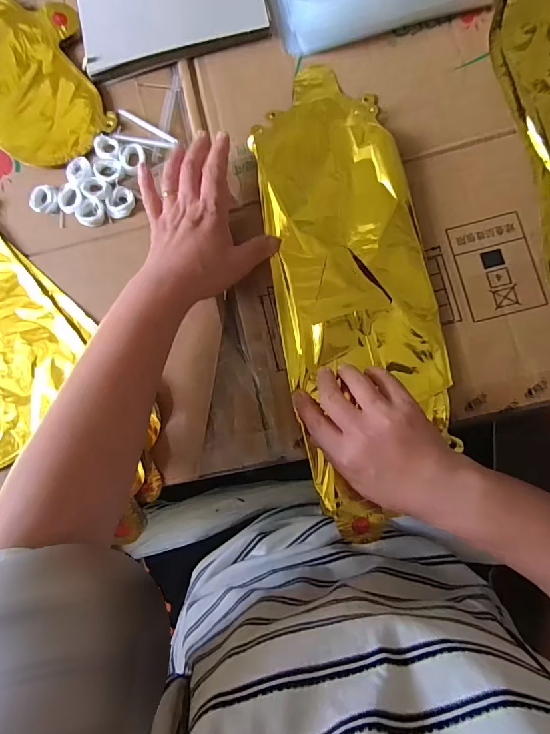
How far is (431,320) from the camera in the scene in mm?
361

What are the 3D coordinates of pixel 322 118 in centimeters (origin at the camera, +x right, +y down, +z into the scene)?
(4.7, -24.5, 40.1)

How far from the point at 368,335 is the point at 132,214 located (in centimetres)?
26.6

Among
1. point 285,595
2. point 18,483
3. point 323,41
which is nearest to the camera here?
point 18,483

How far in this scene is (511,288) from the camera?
1.199ft

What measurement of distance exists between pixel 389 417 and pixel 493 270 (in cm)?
18.2

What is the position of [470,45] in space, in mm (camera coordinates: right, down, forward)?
(192, -316, 401)

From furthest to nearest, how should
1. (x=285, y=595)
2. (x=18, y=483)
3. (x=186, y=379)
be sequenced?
(x=186, y=379)
(x=285, y=595)
(x=18, y=483)

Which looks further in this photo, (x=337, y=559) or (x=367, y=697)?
(x=337, y=559)

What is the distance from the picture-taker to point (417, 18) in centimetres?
41.2

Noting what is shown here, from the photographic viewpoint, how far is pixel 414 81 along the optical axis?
15.82 inches

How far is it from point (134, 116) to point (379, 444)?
413 mm

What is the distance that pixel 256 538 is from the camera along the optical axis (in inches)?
17.56

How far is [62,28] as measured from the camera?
0.448 meters

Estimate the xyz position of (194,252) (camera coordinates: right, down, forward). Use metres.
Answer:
(-0.064, -0.091, 0.325)

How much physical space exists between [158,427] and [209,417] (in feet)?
0.160

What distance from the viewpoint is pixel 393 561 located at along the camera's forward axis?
0.395m

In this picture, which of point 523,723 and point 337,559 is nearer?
point 523,723

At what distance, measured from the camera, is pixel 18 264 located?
0.410m

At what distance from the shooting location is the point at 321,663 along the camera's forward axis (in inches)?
9.39

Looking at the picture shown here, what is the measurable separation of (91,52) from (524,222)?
1.542 feet
